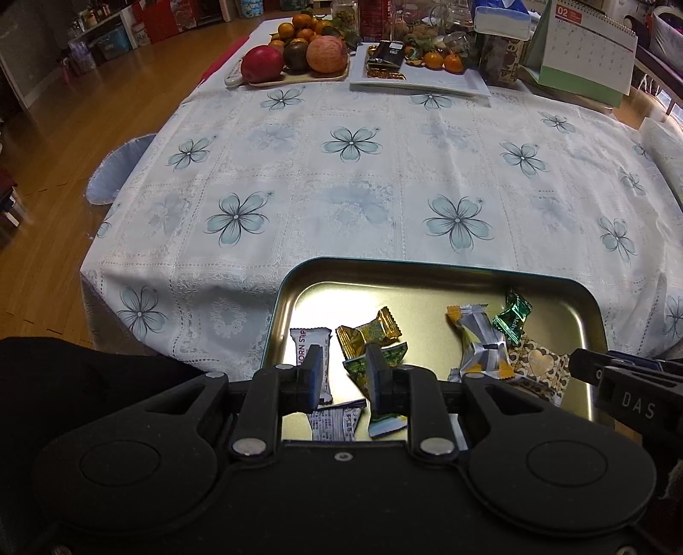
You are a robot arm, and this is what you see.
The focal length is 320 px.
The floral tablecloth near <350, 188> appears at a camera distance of 36.9 centimeters.
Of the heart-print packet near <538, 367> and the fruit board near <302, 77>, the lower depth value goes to the heart-print packet.
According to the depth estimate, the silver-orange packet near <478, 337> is 24.8 centimeters from the camera.
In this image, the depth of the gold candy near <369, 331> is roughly 26.0 centimeters.
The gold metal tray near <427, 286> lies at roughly 29.3 centimeters from the camera.
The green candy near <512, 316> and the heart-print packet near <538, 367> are 5.3 centimeters apart.
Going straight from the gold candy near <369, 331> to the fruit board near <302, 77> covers 51.1 centimeters.
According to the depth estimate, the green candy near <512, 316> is 25.6 centimeters from the camera.
